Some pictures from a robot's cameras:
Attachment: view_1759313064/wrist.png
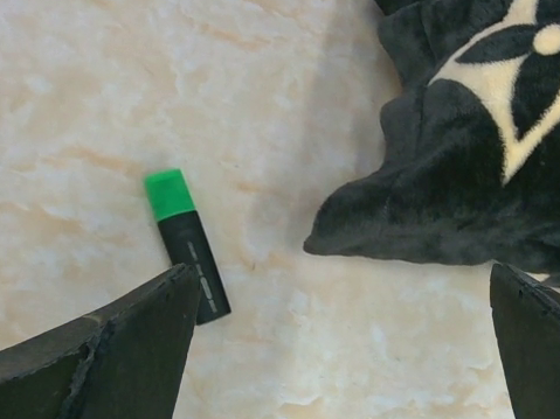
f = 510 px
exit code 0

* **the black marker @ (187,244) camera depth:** 0.34 m.
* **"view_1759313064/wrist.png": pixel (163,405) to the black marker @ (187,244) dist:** 0.22 m.
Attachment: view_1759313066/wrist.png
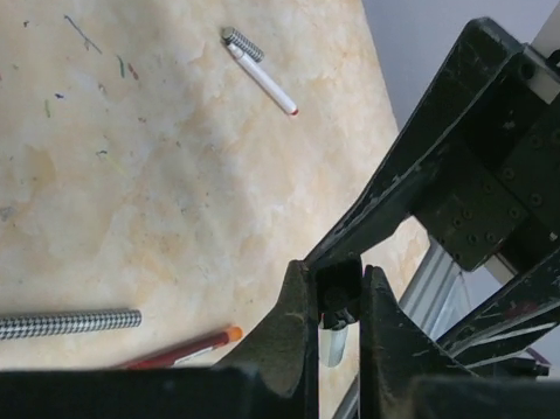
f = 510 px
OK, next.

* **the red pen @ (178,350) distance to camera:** 0.30 m.
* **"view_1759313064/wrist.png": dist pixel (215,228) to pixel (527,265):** 0.22 m.
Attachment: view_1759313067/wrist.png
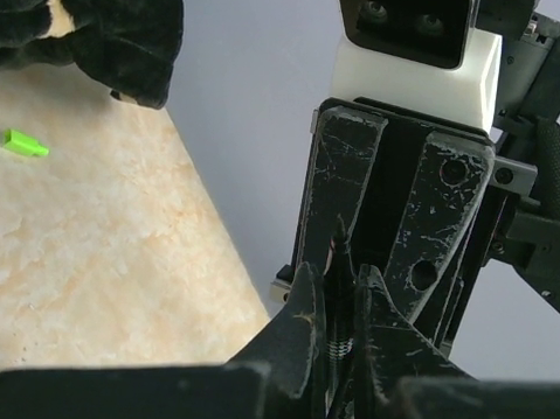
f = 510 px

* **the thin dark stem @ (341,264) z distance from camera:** 0.14 m.
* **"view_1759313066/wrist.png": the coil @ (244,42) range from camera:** 0.37 m.
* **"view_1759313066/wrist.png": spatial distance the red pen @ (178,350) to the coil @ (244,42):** 0.22 m.
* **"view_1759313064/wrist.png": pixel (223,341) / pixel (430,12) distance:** 0.27 m.
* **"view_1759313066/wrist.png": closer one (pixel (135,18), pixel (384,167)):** Pixel (384,167).
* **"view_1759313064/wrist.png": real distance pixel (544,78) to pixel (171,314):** 0.25 m.
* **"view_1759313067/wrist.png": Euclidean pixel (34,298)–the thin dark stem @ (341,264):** 0.33 m.
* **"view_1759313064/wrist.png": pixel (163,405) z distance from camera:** 0.13 m.
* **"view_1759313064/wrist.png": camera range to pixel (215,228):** 0.36 m.
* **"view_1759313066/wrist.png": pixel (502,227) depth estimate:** 0.20 m.
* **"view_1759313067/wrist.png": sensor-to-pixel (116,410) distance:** 0.03 m.
